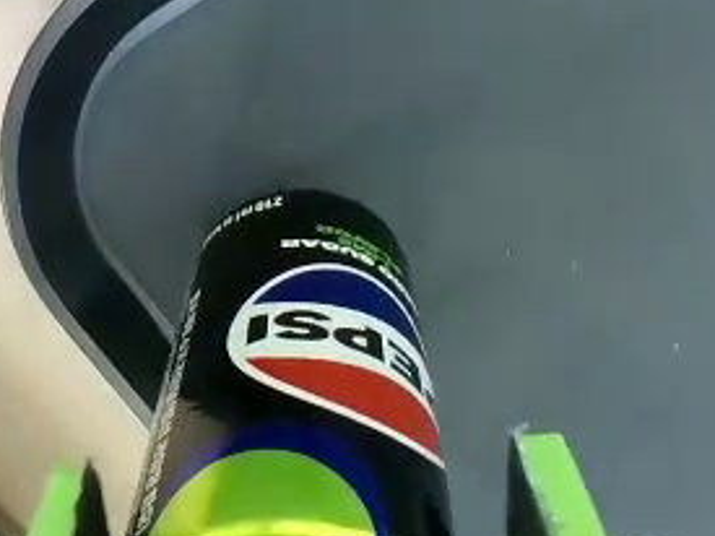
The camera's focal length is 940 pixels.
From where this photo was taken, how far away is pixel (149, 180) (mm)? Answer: 212 mm, roughly.
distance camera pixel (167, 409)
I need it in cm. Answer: The camera is 15.1 cm from pixel (167, 409).
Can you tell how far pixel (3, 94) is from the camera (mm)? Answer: Close to 201 mm.
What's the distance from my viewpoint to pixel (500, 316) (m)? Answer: Pixel (500, 316) sits about 0.237 m away.
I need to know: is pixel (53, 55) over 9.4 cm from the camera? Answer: Yes.
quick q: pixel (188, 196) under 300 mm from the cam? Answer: Yes.
